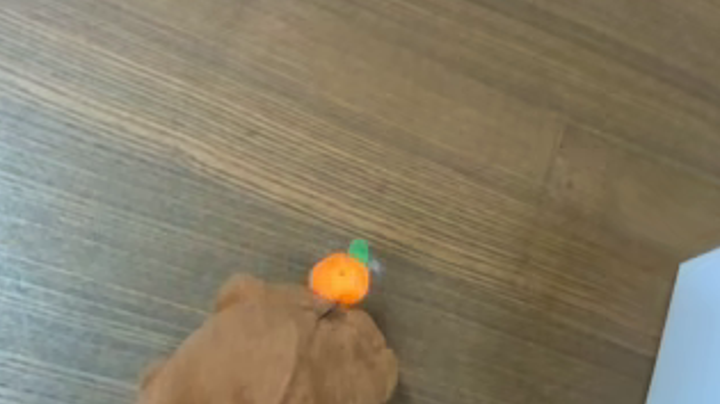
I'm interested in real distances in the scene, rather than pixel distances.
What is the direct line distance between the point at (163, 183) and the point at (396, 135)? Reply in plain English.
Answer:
Straight line: 106 millimeters.
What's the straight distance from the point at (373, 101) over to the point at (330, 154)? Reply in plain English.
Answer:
Straight line: 35 millimeters.
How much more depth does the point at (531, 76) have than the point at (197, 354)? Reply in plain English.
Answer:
It's 139 millimeters deeper.
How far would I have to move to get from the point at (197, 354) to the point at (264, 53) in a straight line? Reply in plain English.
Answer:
Just about 164 millimeters.
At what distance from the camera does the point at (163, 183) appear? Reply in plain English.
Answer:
That's 328 millimeters.
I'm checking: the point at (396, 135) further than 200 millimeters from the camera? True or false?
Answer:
true
